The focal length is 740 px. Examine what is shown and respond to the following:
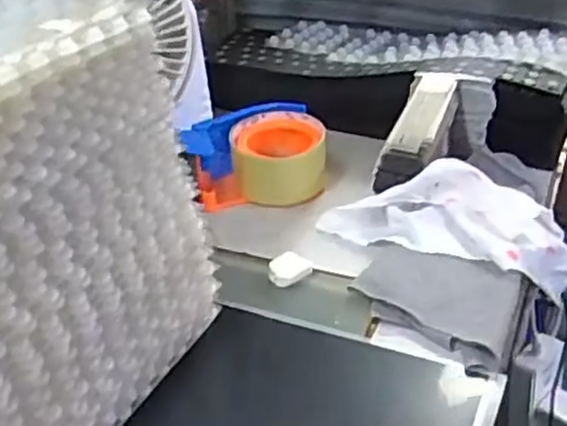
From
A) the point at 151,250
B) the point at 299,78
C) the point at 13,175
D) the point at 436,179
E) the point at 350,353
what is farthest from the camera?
the point at 299,78

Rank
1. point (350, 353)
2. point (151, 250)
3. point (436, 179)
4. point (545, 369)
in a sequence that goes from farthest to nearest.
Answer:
point (545, 369) > point (436, 179) > point (350, 353) > point (151, 250)

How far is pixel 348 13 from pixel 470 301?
1.750 feet

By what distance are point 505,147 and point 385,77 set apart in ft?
0.443

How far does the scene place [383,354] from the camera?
18.28 inches

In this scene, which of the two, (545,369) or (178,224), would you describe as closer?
(178,224)

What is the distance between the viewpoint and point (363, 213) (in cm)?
59.1

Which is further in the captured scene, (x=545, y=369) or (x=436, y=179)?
(x=545, y=369)

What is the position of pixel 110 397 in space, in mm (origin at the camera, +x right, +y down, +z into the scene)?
(-93, 99, 396)

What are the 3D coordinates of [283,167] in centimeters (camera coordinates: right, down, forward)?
(0.0, -3.9, 63.4)

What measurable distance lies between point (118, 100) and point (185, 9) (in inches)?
12.96

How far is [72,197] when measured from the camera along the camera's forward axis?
1.179ft

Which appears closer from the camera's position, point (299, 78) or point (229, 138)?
point (229, 138)

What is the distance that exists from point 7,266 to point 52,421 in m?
0.086

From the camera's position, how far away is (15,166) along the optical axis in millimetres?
321

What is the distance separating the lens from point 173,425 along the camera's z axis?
425 mm

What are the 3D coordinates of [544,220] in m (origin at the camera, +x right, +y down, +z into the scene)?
(0.202, 0.006, 0.564)

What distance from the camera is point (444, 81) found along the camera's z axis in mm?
663

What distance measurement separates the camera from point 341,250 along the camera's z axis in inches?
22.57

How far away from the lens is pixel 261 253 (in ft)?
1.886

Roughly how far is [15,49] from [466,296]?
323mm

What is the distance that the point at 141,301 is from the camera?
407 millimetres
